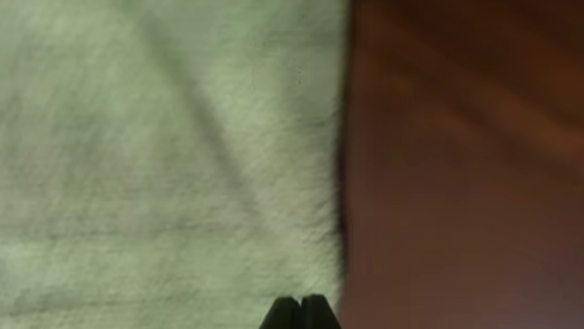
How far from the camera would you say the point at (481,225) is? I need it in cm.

About 20.0 cm.

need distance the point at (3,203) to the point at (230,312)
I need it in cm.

About 9.9 cm.

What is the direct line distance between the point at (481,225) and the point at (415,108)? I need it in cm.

About 6.2 cm.

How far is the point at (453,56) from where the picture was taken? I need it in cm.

About 17.9 cm.

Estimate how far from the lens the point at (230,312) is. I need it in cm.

About 19.4 cm.

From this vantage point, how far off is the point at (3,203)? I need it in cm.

About 17.4 cm.

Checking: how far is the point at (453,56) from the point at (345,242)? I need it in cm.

About 8.8 cm.

